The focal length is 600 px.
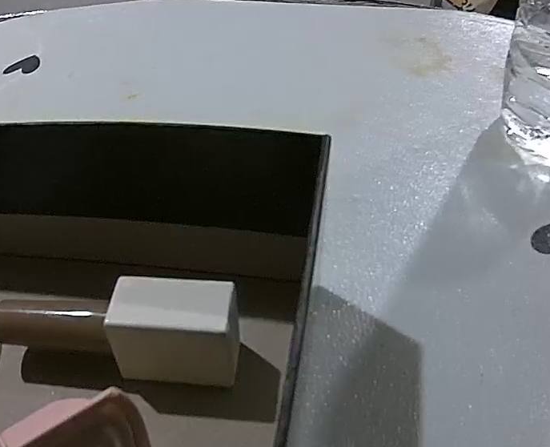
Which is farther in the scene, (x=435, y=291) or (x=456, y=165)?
(x=456, y=165)

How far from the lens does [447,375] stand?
0.20 m

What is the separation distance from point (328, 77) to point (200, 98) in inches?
3.00

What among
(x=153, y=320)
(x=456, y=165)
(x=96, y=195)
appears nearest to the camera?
(x=153, y=320)

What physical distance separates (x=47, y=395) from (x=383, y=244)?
0.469 feet

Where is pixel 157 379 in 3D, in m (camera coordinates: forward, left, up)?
(0.188, 0.039, -0.050)

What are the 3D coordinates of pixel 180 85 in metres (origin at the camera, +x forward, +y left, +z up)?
(0.344, 0.055, 0.083)

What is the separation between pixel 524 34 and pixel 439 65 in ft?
0.30

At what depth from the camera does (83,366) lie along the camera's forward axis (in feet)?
0.65

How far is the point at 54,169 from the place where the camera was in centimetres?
20.7

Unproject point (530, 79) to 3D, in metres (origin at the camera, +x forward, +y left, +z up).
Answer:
(0.278, -0.127, 0.078)

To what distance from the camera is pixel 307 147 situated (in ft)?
0.61

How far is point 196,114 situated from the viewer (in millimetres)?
320

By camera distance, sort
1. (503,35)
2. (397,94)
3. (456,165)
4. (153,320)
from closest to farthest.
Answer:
(153,320) < (456,165) < (397,94) < (503,35)

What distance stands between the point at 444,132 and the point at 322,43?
0.382 ft

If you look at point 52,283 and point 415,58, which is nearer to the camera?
point 52,283

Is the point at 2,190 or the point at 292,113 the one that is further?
the point at 292,113

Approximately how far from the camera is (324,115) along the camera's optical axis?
1.039ft

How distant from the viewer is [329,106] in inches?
12.72

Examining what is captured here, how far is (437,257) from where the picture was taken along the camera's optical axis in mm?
238

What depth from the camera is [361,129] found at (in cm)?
30.7

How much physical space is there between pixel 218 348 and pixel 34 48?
325 millimetres

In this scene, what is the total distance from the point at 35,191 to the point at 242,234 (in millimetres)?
81
